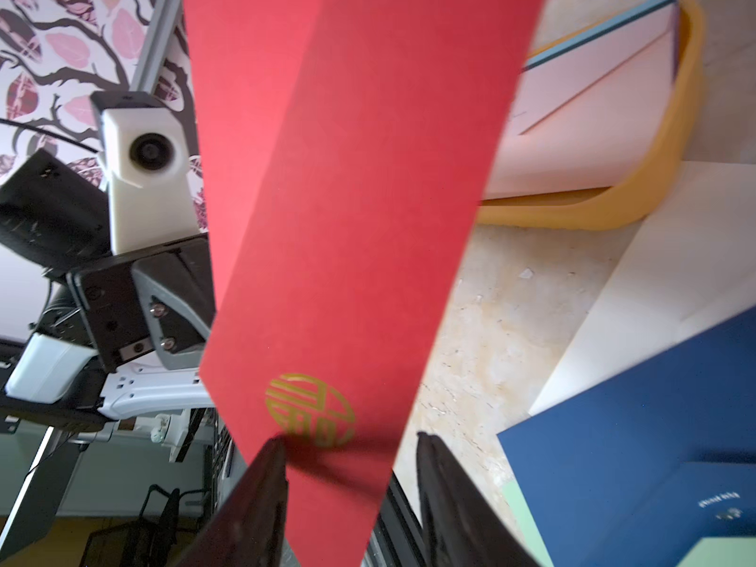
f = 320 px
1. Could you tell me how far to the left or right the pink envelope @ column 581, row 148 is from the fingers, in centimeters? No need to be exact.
Right 19 cm
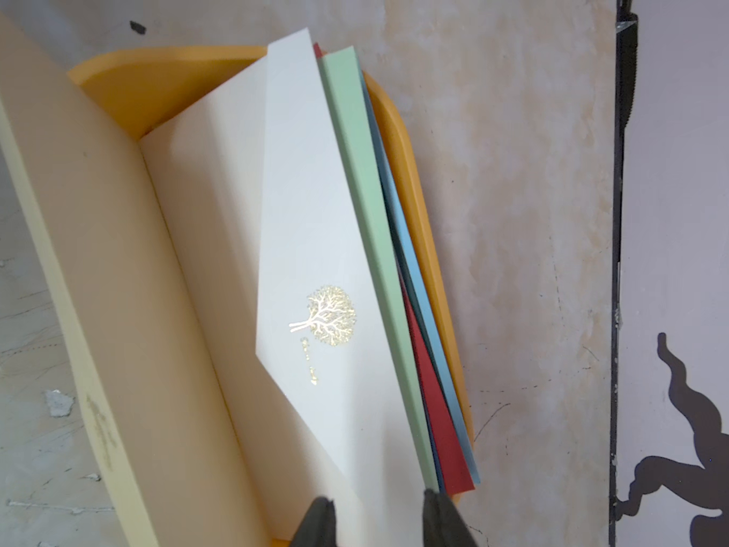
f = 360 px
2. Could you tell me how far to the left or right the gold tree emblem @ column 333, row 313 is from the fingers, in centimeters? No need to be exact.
Left 2 cm
